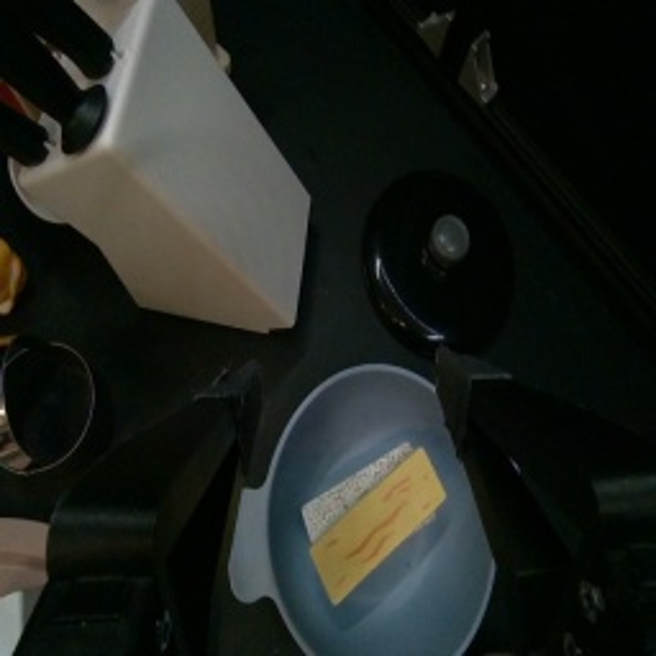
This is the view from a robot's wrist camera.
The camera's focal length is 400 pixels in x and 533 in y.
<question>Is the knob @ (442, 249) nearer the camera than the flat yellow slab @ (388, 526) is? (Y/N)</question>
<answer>N</answer>
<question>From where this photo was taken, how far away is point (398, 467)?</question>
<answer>224mm</answer>
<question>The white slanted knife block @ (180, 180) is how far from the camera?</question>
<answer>182mm</answer>
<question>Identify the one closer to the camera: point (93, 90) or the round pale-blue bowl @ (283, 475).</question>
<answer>Point (93, 90)</answer>
